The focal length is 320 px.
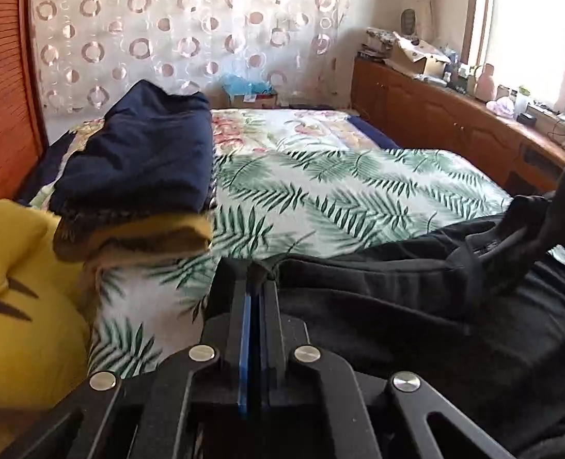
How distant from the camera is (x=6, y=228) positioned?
36.7 cm

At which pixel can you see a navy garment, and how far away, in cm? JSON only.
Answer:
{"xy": [144, 156], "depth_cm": 31.5}

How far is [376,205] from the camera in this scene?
442mm

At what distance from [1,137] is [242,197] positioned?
89.8 cm

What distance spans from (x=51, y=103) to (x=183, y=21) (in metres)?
1.08

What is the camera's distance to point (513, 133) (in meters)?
1.20

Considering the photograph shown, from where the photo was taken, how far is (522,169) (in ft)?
3.93

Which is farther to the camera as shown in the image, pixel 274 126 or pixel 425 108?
pixel 425 108

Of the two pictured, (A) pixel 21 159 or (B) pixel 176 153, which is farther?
(A) pixel 21 159

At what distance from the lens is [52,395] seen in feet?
0.92

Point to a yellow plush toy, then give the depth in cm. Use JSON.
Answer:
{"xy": [15, 311], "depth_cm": 31.5}

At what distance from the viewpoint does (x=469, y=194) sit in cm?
50.3

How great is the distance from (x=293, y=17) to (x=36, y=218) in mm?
2112

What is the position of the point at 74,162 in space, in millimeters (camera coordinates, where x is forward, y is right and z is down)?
(279, -218, -69)

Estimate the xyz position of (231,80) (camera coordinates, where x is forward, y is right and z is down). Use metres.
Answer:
(2.004, -0.337, -1.023)

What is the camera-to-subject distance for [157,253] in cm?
31.4

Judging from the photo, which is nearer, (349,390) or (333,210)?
(349,390)

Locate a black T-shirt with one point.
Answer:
(418,295)

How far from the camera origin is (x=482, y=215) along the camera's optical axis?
456 millimetres

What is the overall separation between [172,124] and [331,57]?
7.126 feet
